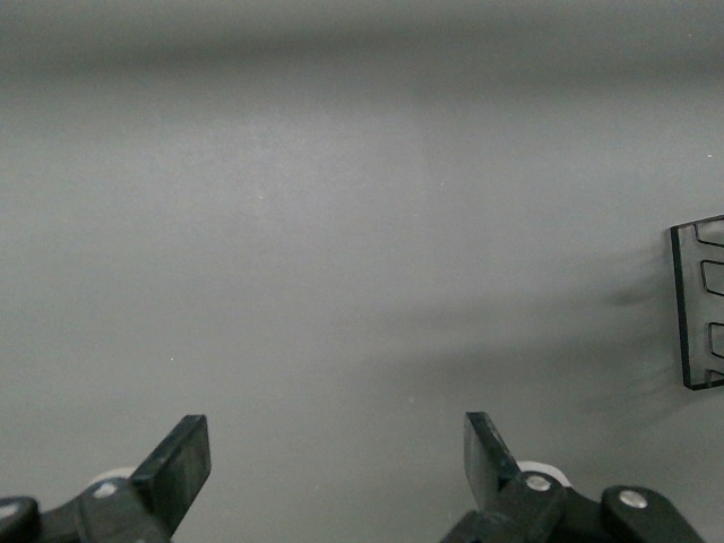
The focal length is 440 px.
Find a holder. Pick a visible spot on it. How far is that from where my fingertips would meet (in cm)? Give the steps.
Where the fingertips would meet: at (338, 442), depth: about 16.4 cm
Holder: at (698, 307), depth: about 57.8 cm
Forward = object depth - fingertip depth = 57.8 - 16.4 = 41.4 cm
Right of the fingertips: about 45.4 cm
Down from the fingertips: about -2.1 cm
Distance = sqrt(forward^2 + right^2 + down^2) = sqrt(41.4^2 + 45.4^2 + (-2.1)^2) = 61.5 cm
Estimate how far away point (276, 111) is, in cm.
54.3
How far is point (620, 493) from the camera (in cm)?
9.9
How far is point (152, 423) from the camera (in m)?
0.59
